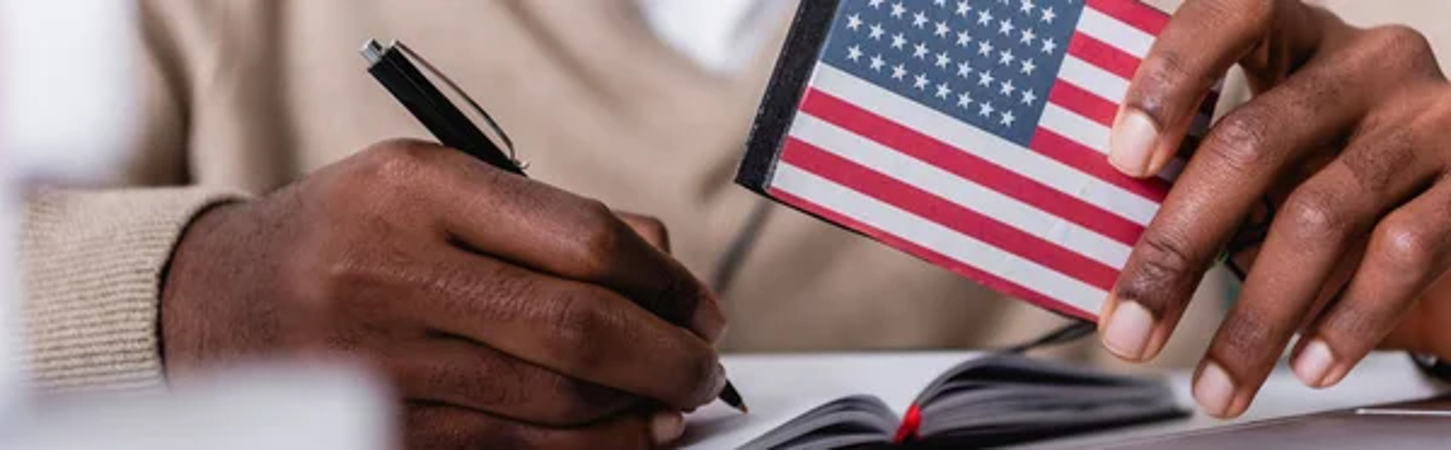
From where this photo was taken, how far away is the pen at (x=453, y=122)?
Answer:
57.6 centimeters
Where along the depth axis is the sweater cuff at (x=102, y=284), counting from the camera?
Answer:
62.4 centimeters
